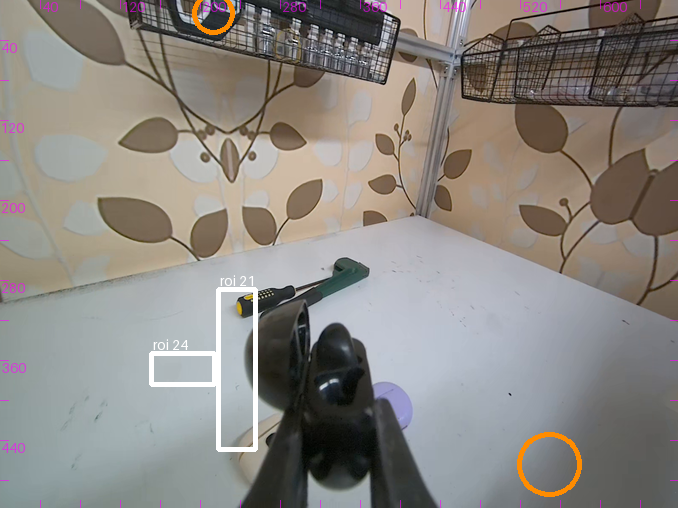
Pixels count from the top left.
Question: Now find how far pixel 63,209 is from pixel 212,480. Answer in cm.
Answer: 45 cm

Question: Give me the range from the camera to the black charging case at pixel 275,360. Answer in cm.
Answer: 9 cm

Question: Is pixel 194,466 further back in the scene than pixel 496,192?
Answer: no

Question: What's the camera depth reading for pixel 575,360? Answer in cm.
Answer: 38 cm

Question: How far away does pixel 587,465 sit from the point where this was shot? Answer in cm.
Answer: 27 cm

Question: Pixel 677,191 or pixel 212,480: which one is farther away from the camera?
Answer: pixel 677,191

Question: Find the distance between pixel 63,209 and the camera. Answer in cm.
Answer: 44 cm

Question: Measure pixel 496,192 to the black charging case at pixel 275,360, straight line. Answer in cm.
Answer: 82 cm

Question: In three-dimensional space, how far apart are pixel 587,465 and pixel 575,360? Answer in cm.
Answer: 15 cm

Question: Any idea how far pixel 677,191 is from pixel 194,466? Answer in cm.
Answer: 82 cm

